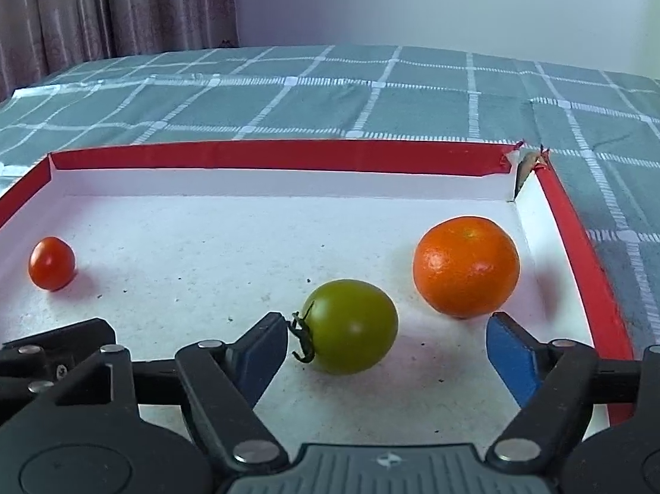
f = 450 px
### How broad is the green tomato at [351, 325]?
~3.4 cm

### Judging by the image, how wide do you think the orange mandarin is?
~4.4 cm

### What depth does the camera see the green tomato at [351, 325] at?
~14.5 cm

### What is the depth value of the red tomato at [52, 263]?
~17.4 cm

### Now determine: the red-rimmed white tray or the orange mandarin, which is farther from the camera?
The red-rimmed white tray

